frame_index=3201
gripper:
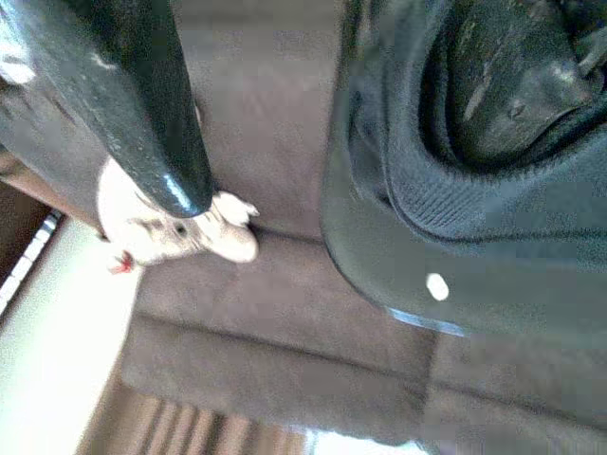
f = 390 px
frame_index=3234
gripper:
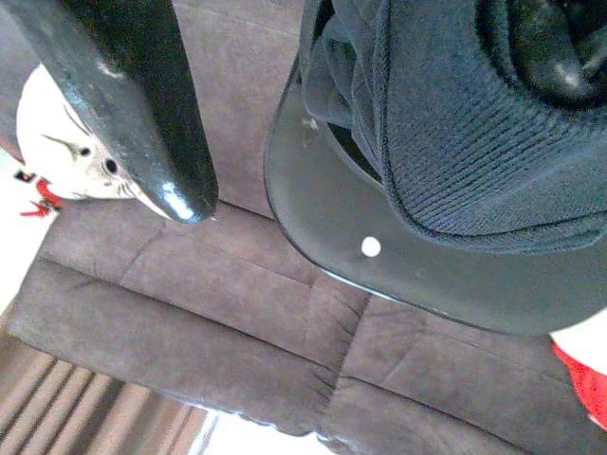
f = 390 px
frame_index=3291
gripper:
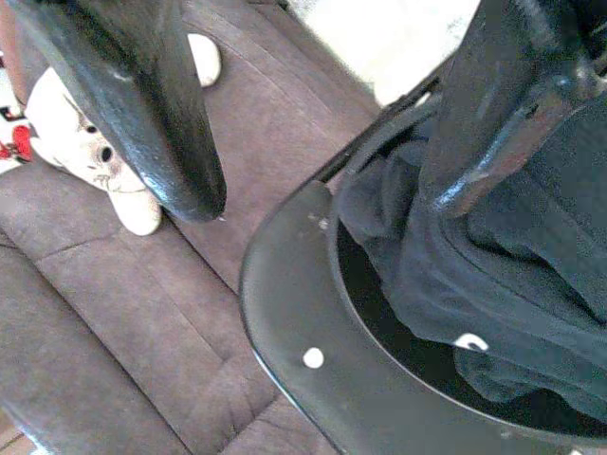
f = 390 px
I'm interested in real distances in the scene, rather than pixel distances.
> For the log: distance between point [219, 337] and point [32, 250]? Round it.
~40 centimeters
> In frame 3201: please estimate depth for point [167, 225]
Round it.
That's 70 centimeters.
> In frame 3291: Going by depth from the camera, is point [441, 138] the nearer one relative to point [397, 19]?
Yes.
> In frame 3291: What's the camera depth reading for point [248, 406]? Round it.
80 centimeters or so.
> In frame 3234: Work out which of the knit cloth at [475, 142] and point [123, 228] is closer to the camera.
The knit cloth at [475, 142].
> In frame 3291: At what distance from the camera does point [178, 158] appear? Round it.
About 7 centimeters from the camera.
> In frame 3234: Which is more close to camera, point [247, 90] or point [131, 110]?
That's point [131, 110].
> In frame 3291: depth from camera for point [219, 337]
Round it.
Approximately 83 centimeters.
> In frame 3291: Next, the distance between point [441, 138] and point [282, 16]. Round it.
It's about 85 centimeters.
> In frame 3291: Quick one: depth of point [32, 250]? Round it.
73 centimeters from the camera.
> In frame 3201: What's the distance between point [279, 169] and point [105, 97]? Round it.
I get 57 centimeters.
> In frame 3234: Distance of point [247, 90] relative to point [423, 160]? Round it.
Around 71 centimeters, point to point.
